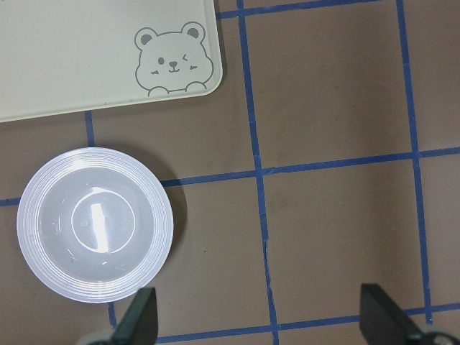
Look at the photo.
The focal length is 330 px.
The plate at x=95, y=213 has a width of 22.0cm.
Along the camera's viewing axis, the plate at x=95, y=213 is 49.8cm out.
